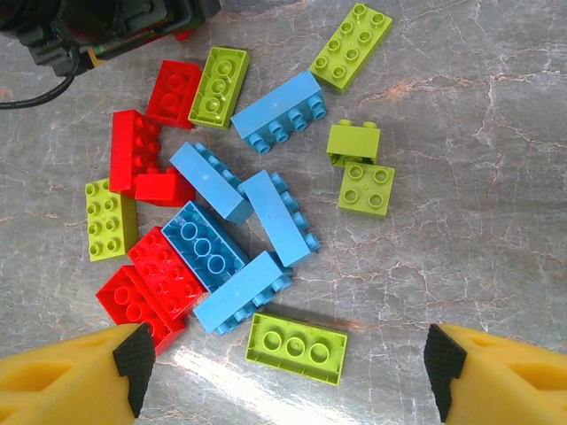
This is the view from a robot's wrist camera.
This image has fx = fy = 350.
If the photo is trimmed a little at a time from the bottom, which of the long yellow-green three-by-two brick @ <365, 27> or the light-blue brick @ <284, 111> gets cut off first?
the light-blue brick

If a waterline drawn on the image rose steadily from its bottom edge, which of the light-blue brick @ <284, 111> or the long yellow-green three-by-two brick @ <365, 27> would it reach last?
the long yellow-green three-by-two brick

